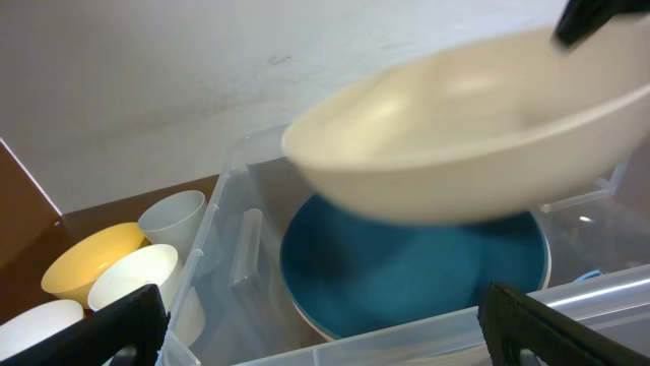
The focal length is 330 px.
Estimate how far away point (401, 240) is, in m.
0.31
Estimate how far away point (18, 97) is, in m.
0.56
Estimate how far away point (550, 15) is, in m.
0.54
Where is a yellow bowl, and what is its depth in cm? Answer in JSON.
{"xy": [71, 276], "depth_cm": 40.2}
